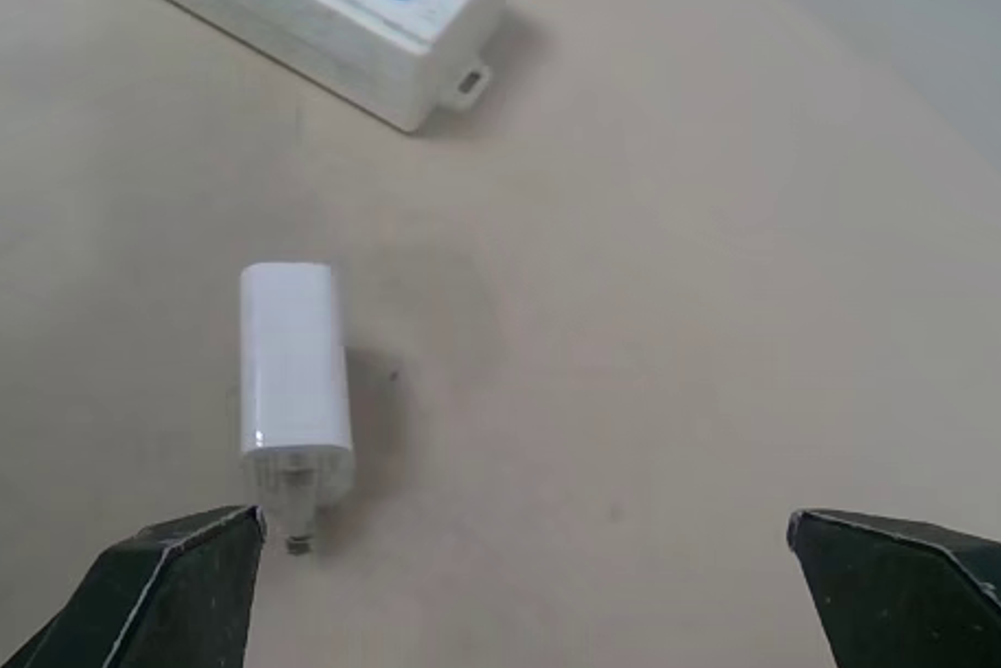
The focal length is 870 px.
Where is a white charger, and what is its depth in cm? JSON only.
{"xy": [298, 445], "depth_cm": 16.7}
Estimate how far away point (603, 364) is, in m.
0.23
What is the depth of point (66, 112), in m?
0.23
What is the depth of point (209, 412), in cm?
20.4
